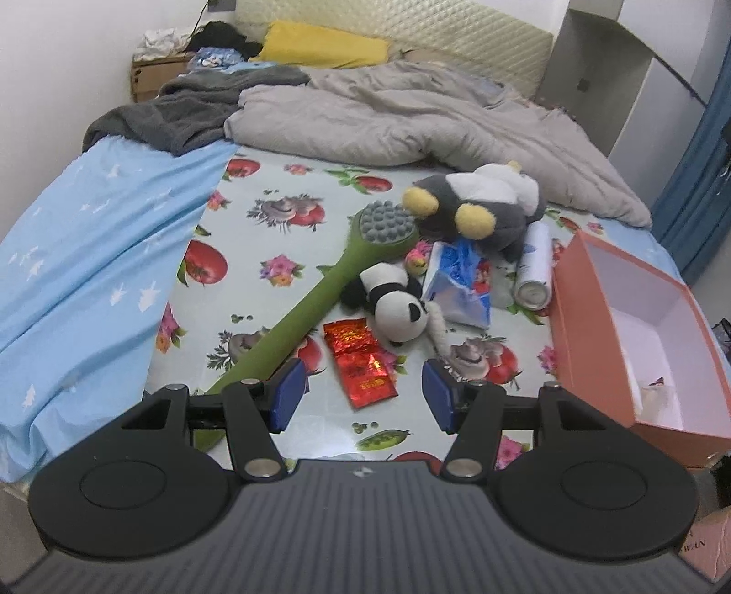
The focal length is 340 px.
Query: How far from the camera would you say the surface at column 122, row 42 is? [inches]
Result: Around 38.0 in
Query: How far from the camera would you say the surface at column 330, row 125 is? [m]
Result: Around 0.677 m
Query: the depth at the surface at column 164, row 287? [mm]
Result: Around 375 mm
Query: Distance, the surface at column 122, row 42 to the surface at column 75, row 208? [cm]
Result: Around 128.0 cm
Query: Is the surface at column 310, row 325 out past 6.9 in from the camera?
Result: Yep
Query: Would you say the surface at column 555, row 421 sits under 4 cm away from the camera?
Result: Nope
